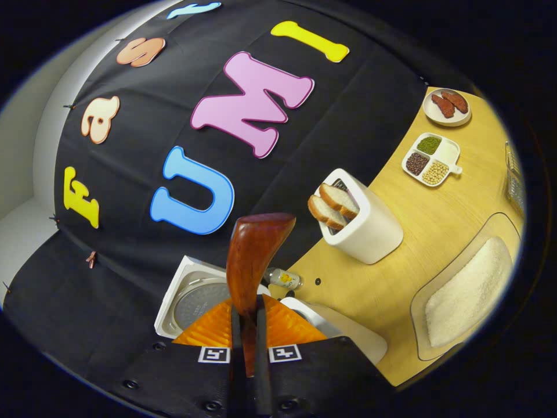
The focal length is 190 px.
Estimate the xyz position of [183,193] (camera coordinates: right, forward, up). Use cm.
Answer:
(-34.5, 61.6, 6.6)

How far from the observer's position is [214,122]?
20.32 inches

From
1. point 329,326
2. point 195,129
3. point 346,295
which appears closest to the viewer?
point 329,326

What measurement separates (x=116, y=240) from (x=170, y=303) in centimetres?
60.1

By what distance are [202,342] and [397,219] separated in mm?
496

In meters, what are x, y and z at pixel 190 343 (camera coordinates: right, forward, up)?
(-0.040, 0.062, -0.077)

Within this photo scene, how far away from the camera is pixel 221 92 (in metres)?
0.468

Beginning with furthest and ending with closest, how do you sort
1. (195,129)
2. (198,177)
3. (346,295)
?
(198,177) → (195,129) → (346,295)

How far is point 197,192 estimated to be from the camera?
62.1 cm

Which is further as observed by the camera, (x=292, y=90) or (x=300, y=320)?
(x=292, y=90)

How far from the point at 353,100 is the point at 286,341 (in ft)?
2.335

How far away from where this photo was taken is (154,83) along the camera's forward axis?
0.405m

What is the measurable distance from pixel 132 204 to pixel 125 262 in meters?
0.317

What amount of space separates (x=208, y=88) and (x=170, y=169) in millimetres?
354

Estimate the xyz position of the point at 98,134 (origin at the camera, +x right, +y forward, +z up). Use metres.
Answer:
(-0.733, 0.444, 0.377)

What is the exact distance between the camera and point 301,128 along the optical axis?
21.77 inches

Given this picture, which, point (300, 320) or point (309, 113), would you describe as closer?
point (300, 320)

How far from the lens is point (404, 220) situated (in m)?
0.393

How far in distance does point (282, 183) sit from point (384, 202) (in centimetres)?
34.5

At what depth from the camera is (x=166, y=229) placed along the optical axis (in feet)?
2.157

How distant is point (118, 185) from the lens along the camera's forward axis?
0.551m

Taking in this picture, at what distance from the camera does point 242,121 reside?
20.75 inches

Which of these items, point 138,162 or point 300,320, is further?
point 138,162
